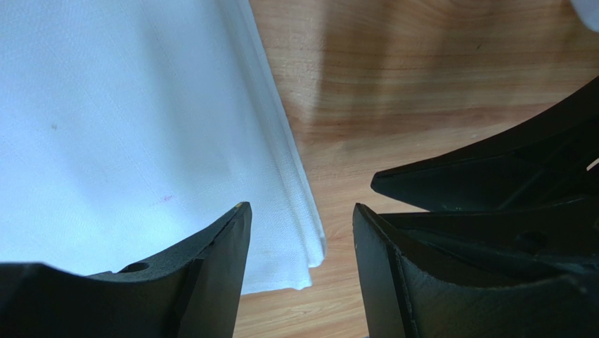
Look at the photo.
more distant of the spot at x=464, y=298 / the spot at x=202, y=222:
spot at x=202, y=222
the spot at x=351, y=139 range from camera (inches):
7.4
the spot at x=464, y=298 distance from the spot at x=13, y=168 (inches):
7.4
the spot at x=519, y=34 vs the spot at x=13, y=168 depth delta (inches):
1.7
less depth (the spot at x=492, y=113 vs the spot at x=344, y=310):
spot at x=492, y=113
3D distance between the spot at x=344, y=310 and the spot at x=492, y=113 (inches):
8.6
